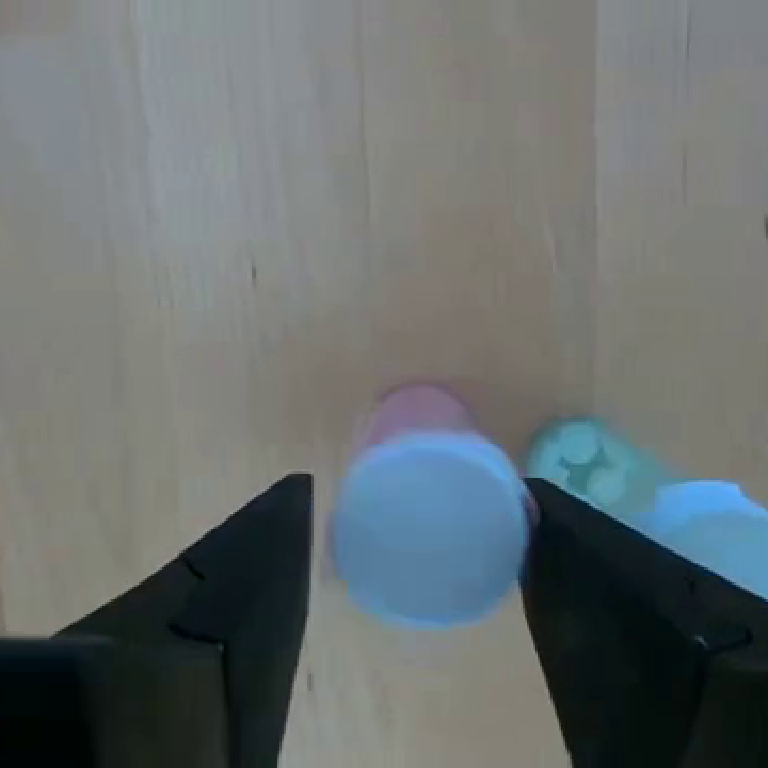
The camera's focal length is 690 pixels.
the white cap at (429, 513) width, estimated ... 2.6 centimeters
the white cap at (429, 513) z-depth ... 9.0 centimeters
